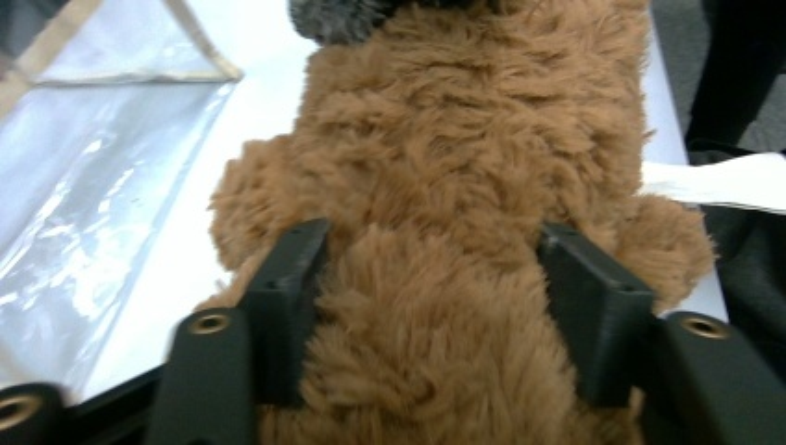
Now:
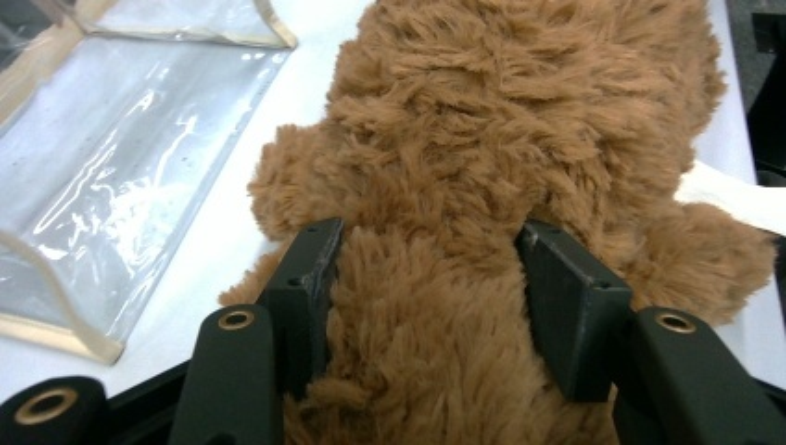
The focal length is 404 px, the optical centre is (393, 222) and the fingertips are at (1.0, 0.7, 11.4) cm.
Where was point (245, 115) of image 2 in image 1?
[193, 150]
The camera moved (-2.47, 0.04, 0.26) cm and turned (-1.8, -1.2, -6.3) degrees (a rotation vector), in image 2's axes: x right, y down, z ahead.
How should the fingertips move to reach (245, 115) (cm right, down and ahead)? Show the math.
Match in image 1: (193, 150)
Lens distortion: small
Without the rotation = (193, 150) rotated by (1.8, 1.2, 6.3) degrees = (212, 117)
Parallax in x = 212 - 245 = -33 px
Pixels from centre = 212 - 393 = -181 px
Depth = (focal length * move right - pixels from centre * move ahead) / parallax = (404 * (-2.47) - (-181) * 0.26) / (-33) = (-997.88 - (-47.06)) / (-33) = -950.82 / (-33) = 28.8 cm
Right of the camera = (x - centre x) * depth / focal length = (245 - 393) * 28.8 / 404 = -10.6 cm
Down from the camera = (y - centre y) * depth / focal length = (115 - 222) * 28.8 / 404 = -7.6 cm
Offset = (right, down, depth) - fingertips = (-10.6, -7.6, 28.8) - (1.0, 0.7, 11.4) = (-11.6, -8.3, 17.4) cm
Between the fingers? no
